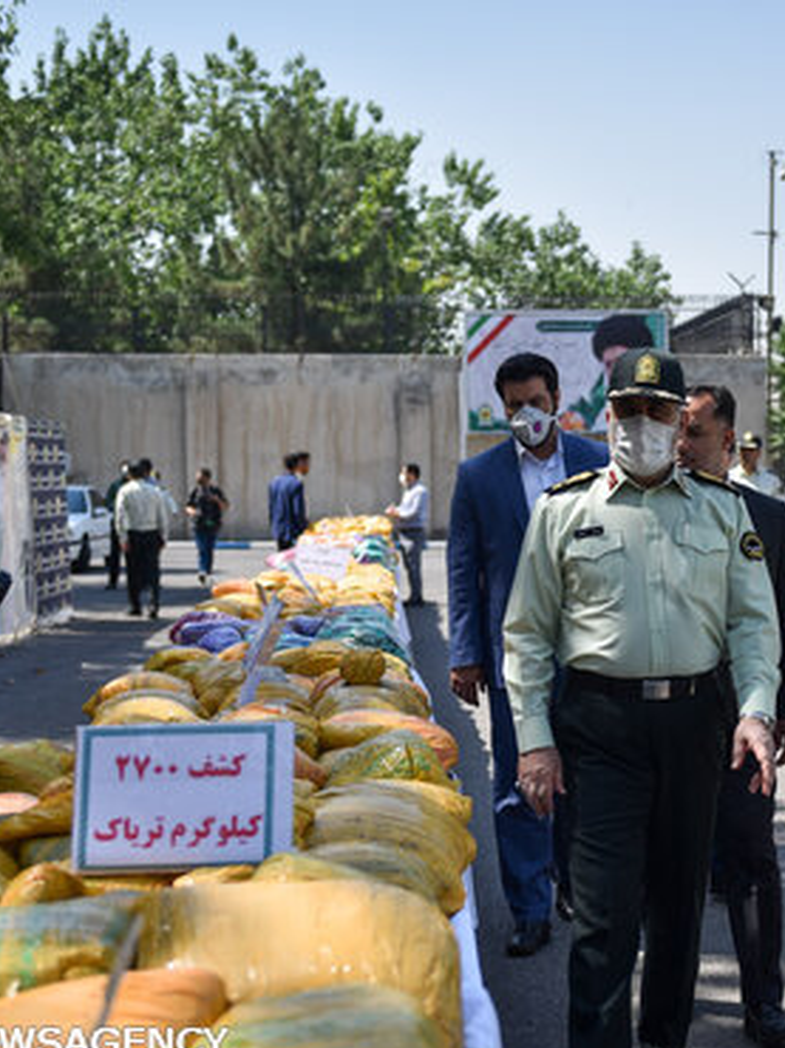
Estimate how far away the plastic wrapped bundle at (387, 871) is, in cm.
340.4
